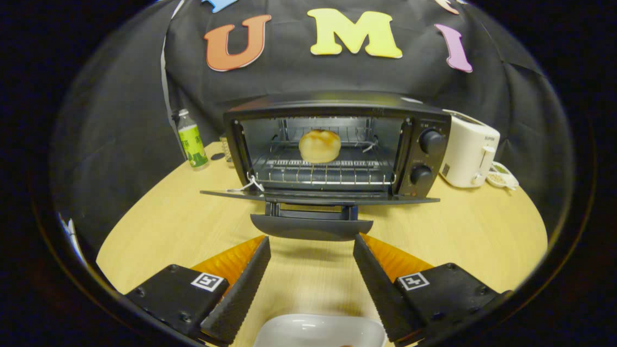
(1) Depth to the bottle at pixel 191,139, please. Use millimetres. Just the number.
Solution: 398
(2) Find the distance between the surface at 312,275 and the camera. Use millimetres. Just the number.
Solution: 191
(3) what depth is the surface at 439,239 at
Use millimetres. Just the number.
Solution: 201
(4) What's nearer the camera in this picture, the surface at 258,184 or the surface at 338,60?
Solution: surface at 258,184
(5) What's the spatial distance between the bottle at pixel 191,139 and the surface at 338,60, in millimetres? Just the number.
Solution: 554
